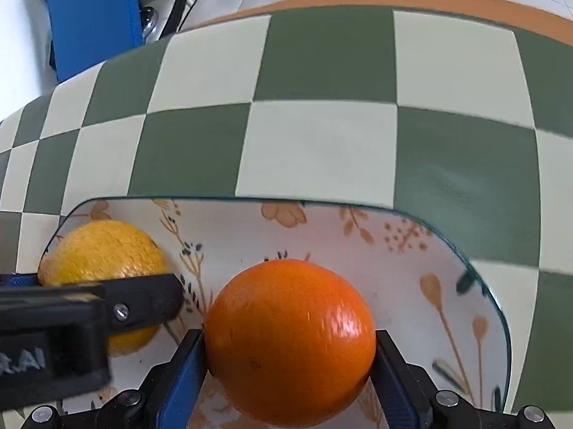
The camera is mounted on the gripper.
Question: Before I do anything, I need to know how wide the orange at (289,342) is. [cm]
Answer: 5.7

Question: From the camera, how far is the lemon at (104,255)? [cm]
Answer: 10.8

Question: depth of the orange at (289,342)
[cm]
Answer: 8.9

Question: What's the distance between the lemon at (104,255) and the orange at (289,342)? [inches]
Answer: 3.1

